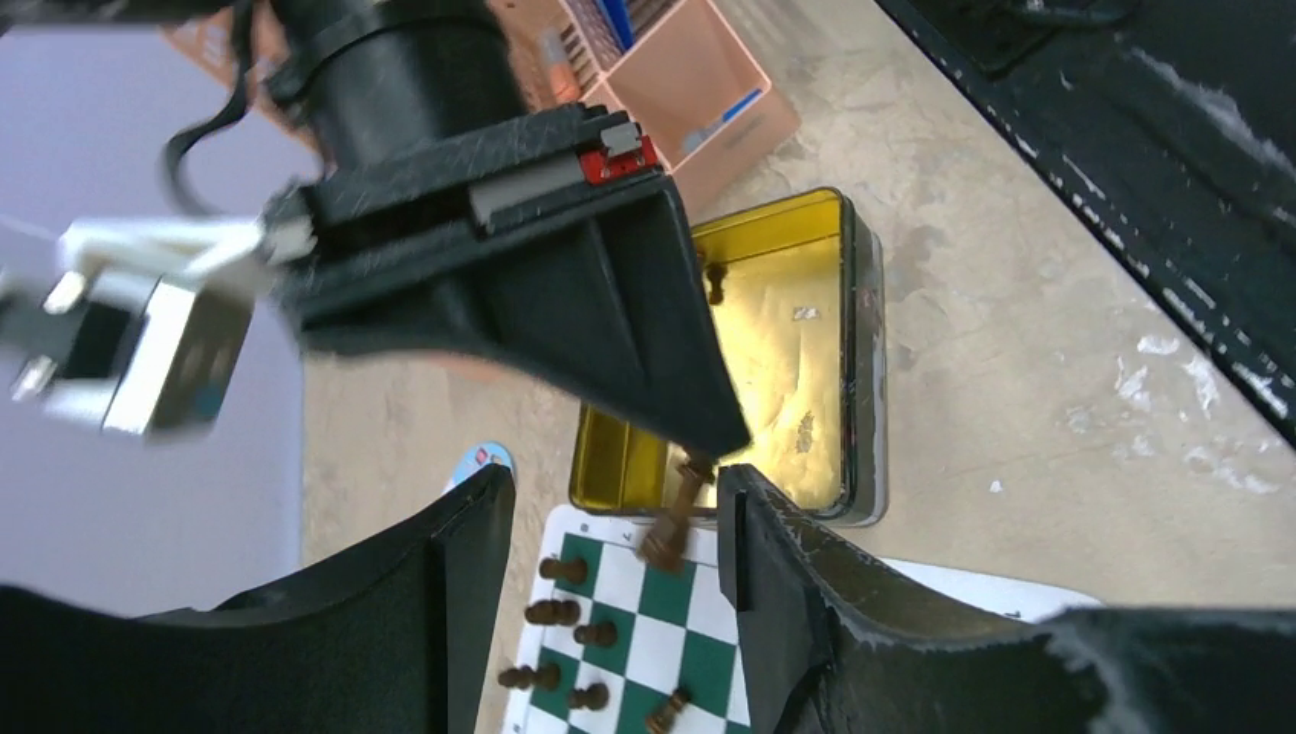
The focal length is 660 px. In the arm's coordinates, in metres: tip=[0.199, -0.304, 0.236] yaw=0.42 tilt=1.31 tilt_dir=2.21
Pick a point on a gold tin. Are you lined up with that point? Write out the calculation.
Gold tin: at (793, 248)
Where the gripper would land, going straight down: (939, 571)
Gap right in the image ≈ -0.052 m
Gap up in the image ≈ 0.194 m
Image right, in the arm's axes = (cos(yaw), sin(yaw)) = (cos(0.42), sin(0.42)) = (0.913, 0.408)
Image up, in the arm's axes = (-sin(yaw), cos(yaw)) = (-0.408, 0.913)
Move = gap right × image right + gap up × image up = -0.052 × (0.913, 0.408) + 0.194 × (-0.408, 0.913) = (-0.127, 0.156) m
Target = tip + move = (0.199, -0.304) + (-0.127, 0.156) = (0.072, -0.148) m
Distance to move = √((-0.127)² + 0.156²) = 0.201 m
Lined up (within 0.02 m)? 0.201 ≥ 0.02, so no
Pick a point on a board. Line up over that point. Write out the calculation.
Board: at (668, 610)
Where the gripper would land, going straight down: (939, 571)
Gap right in the image ≈ -0.154 m
Gap up in the image ≈ -0.012 m
Image right, in the arm's axes = (cos(yaw), sin(yaw)) = (cos(0.42), sin(0.42)) = (0.913, 0.408)
Image up, in the arm's axes = (-sin(yaw), cos(yaw)) = (-0.408, 0.913)
Move = gap right × image right + gap up × image up = -0.154 × (0.913, 0.408) + (-0.012) × (-0.408, 0.913) = (-0.136, -0.074) m
Target = tip + move = (0.199, -0.304) + (-0.136, -0.074) = (0.063, -0.378) m
Distance to move = √((-0.136)² + (-0.074)²) = 0.155 m
Lined up to begin with (within 0.02 m)? 0.155 ≥ 0.02, so no
